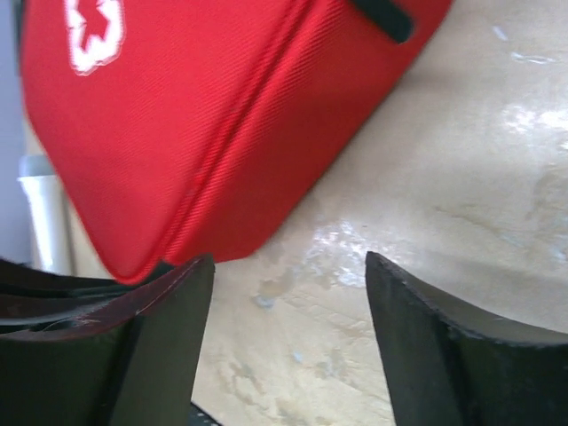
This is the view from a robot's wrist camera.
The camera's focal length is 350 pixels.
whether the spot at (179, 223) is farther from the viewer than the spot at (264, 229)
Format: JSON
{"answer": false}
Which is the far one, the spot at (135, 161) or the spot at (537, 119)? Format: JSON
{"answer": "spot at (135, 161)"}
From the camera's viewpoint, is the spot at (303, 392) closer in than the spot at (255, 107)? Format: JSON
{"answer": false}
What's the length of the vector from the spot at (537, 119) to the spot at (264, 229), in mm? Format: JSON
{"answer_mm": 157}
